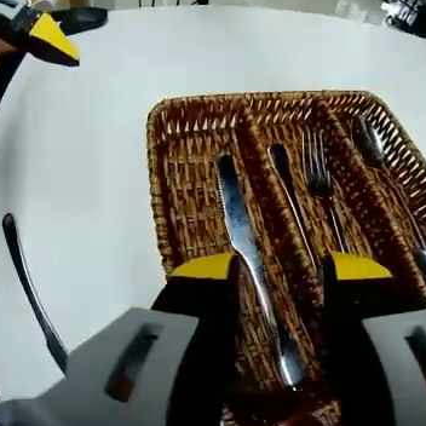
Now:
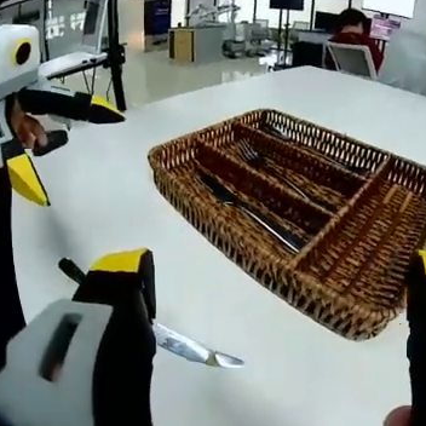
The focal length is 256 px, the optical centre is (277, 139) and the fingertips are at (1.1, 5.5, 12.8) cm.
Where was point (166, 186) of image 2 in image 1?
[156, 172]
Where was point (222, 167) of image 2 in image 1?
[252, 171]
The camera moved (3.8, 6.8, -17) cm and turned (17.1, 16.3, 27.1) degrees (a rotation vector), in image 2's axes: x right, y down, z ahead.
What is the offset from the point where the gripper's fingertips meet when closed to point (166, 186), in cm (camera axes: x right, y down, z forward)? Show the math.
In image 1: (156, 172)
Lens distortion: large, but it mostly cancels out here
Without the rotation = (156, 172) rotated by (-17.1, -16.3, -27.1) degrees = (89, 364)
Disparity in y = 364 - 186 = 178 px
Pixels from centre = 364 - 139 = 225 px
Depth = (focal length × move down - pixels from centre × move ahead) / disparity = (256 × 6.8 - 225 × (-17)) / 178 = (1740.8 - (-3825)) / 178 = 5565.8 / 178 = 31.3 cm
Right of the camera ≈ -14.8 cm
Down from the camera ≈ 6.3 cm
Offset = (right, down, depth) - fingertips = (-14.8, 6.3, 31.3) - (1.1, 5.5, 12.8) = (-15.9, 0.8, 18.5) cm
Between the fingers? no
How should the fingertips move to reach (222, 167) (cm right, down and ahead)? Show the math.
In image 1: (252, 171)
Lens distortion: small
Without the rotation = (252, 171) rotated by (-17.1, -16.3, -27.1) degrees = (211, 285)
Disparity in y = 285 - 167 = 118 px
Pixels from centre = 285 - 139 = 146 px
Depth = (focal length × move down - pixels from centre × move ahead) / disparity = (256 × 6.8 - 146 × (-17)) / 118 = (1740.8 - (-2482)) / 118 = 4222.8 / 118 = 35.8 cm
Right of the camera ≈ -8.0 cm
Down from the camera ≈ 4.0 cm
Offset = (right, down, depth) - fingertips = (-8.0, 4.0, 35.8) - (1.1, 5.5, 12.8) = (-9.1, -1.5, 23.0) cm
Between the fingers? no
